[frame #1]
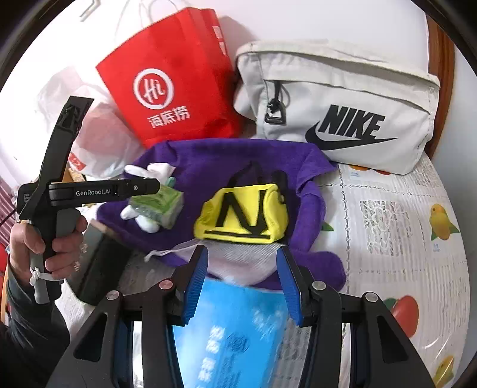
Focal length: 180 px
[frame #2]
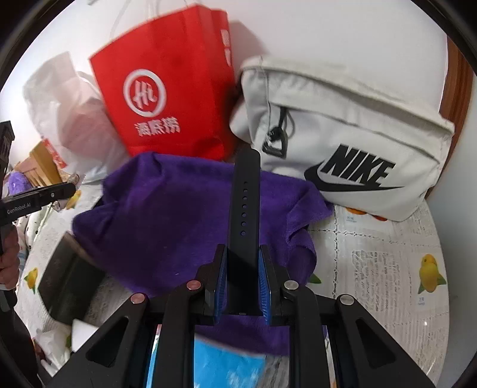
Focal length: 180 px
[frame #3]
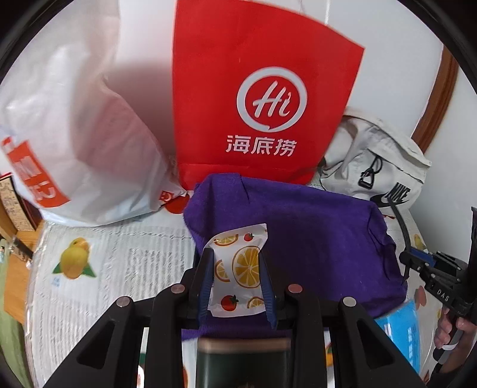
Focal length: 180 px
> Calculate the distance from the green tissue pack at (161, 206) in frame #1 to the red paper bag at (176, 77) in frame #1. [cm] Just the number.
20.8
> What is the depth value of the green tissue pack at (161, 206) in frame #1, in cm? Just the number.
23.9
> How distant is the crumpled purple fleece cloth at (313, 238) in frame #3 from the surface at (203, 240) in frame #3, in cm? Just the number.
16.7
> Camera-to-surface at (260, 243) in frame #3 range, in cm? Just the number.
13.0
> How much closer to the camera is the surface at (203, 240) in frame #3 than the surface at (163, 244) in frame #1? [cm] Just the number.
4.1
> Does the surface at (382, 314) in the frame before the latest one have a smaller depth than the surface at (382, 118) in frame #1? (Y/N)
Y
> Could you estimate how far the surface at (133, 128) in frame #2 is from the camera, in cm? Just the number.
27.9
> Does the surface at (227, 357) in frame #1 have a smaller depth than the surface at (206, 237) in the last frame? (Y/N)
Y
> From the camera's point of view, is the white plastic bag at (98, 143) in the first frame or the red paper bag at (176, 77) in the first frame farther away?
white plastic bag
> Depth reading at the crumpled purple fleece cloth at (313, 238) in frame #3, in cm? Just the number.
26.0
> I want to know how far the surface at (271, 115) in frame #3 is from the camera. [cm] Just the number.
19.7
